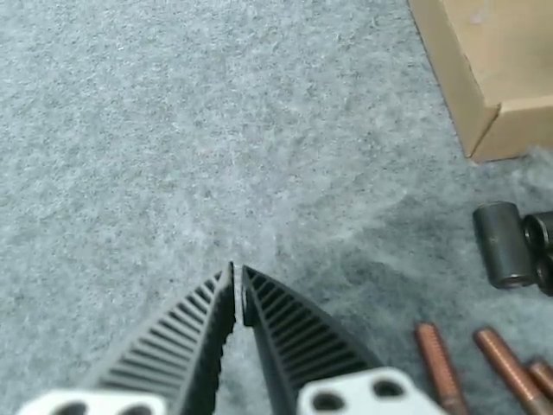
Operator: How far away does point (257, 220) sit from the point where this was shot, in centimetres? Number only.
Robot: 18.7
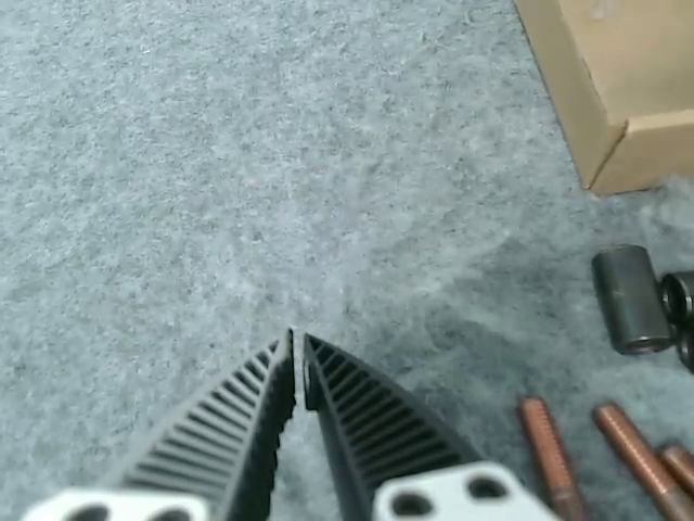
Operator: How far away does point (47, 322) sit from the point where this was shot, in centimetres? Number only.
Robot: 19.1
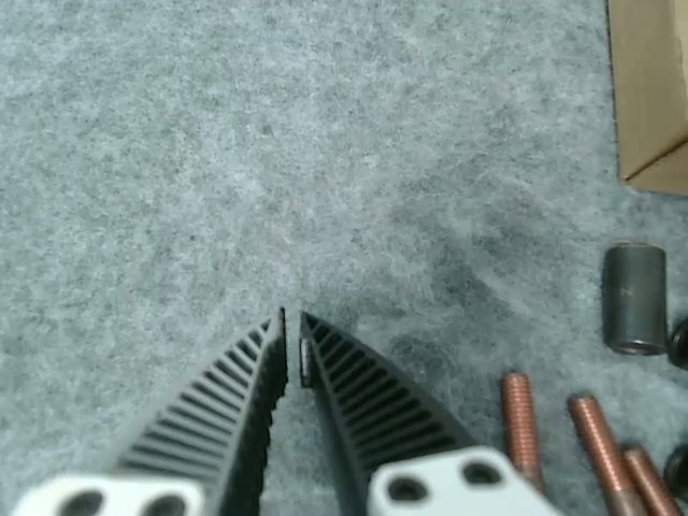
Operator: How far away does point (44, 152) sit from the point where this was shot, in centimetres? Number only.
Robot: 16.6
